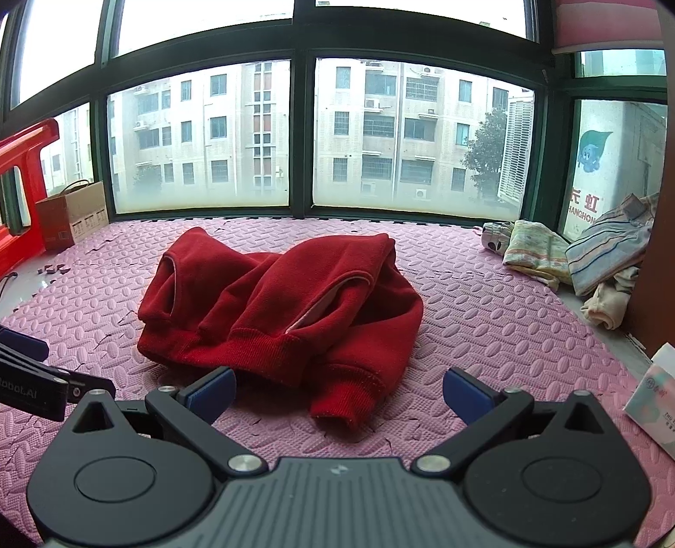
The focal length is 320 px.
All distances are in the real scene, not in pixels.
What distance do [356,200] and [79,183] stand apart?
823mm

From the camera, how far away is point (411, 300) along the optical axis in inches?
12.89

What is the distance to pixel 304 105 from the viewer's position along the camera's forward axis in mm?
635

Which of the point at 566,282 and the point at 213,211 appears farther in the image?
the point at 213,211

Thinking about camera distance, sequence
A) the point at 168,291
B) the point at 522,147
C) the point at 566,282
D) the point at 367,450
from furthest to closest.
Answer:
the point at 522,147 → the point at 566,282 → the point at 168,291 → the point at 367,450

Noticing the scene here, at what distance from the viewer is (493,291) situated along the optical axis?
1.354 feet

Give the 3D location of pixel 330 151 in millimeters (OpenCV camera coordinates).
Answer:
(-17, -288, 713)

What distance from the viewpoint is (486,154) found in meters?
0.694

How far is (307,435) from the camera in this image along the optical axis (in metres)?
0.199

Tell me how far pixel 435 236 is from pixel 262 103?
0.496m

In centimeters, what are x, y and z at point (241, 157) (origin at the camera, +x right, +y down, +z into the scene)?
(-23.5, -28.6, 72.3)

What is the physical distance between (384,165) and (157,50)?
0.663 m

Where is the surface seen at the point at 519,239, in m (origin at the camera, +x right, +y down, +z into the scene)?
(0.327, -0.066, 0.509)

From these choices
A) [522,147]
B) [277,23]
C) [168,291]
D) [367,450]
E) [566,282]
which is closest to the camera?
[367,450]

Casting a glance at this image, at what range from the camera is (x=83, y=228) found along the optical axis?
63.1 centimetres

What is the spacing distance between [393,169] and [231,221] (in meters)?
0.395

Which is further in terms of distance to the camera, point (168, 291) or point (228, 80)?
point (228, 80)

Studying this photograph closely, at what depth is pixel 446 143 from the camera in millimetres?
691

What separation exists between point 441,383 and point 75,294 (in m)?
0.517

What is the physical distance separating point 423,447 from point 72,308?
1.543 feet

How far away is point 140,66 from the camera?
1.900 ft

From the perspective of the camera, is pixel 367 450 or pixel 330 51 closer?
pixel 367 450

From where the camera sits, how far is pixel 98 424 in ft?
0.198
